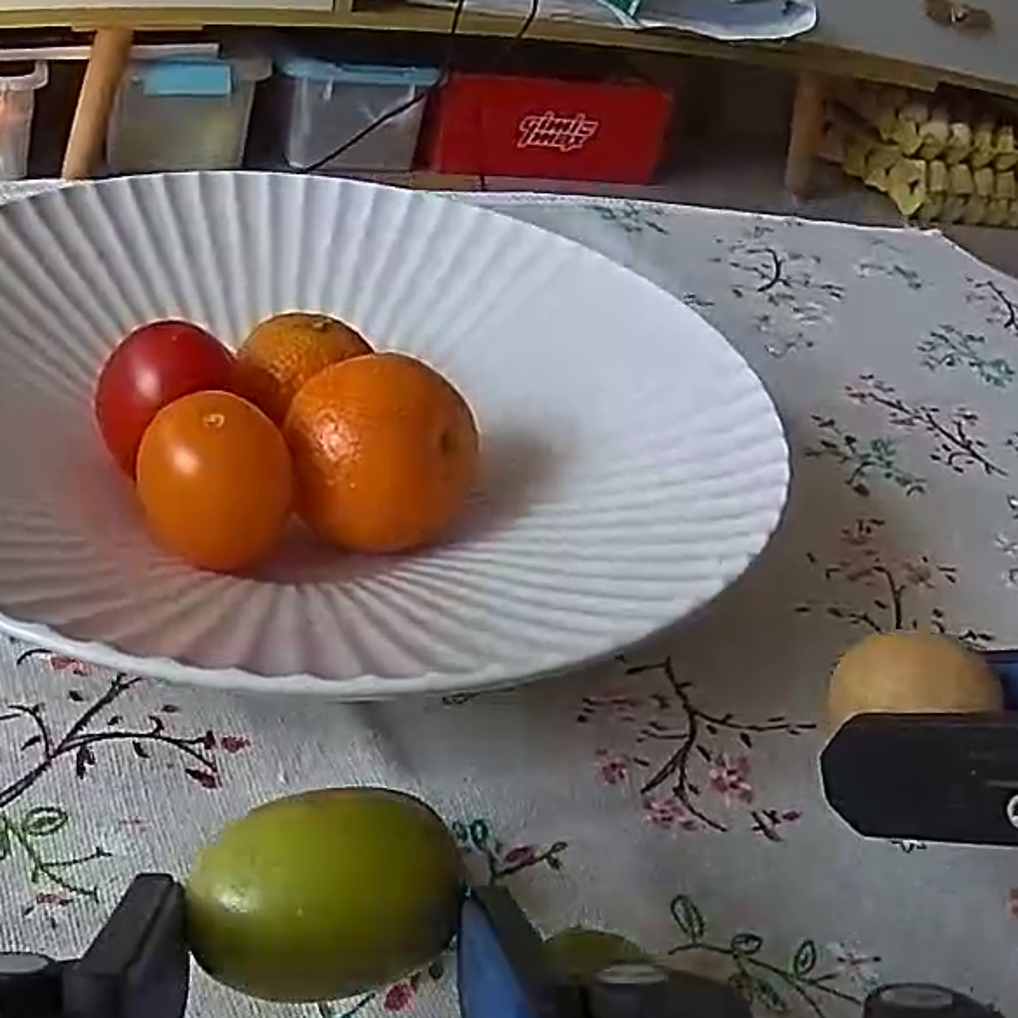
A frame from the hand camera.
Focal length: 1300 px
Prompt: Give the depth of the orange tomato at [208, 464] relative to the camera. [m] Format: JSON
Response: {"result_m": 0.245}

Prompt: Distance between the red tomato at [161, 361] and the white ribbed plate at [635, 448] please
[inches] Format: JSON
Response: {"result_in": 4.2}

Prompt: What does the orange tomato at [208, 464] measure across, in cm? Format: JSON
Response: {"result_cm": 3.0}

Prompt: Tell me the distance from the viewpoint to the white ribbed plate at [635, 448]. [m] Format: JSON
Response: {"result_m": 0.283}

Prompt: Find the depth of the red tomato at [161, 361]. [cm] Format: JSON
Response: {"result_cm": 26.8}

